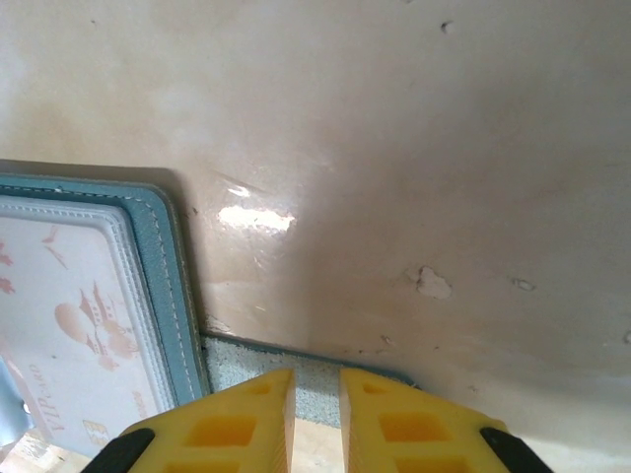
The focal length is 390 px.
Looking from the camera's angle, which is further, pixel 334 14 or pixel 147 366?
pixel 147 366

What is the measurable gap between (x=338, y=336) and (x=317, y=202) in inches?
1.30

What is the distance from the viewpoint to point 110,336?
10.0cm

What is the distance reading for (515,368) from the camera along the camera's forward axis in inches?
3.16

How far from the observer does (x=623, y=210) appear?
0.062 metres

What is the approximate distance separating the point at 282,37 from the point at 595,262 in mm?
66

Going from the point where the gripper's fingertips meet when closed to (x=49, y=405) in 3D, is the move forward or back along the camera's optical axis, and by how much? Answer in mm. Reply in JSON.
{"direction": "forward", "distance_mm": 31}

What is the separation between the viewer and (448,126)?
2.50 inches

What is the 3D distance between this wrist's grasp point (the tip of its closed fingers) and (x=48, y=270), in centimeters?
7.2

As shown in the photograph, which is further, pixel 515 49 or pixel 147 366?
pixel 147 366

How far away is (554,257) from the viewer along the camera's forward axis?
0.223 feet

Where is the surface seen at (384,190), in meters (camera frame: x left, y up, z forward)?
(-0.013, 0.009, 0.071)

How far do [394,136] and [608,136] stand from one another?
3.2cm

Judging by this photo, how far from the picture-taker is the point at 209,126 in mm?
75

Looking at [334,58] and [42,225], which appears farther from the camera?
[42,225]

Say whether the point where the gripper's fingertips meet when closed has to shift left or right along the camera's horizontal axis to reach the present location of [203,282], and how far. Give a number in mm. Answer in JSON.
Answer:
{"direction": "left", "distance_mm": 28}

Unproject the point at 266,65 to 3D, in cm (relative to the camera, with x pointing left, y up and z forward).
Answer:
(0.9, 3.1, 6.7)

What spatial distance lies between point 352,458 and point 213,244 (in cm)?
5.2

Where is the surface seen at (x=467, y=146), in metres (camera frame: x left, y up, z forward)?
(-0.025, 0.016, 0.064)

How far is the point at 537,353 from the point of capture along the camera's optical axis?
0.254 ft

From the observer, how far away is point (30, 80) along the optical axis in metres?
0.082

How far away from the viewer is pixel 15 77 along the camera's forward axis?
83 mm

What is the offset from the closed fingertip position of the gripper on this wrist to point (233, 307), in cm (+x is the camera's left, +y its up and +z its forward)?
(2.1, 1.9, 0.2)

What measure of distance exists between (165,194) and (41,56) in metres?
0.037

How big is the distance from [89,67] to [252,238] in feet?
0.156
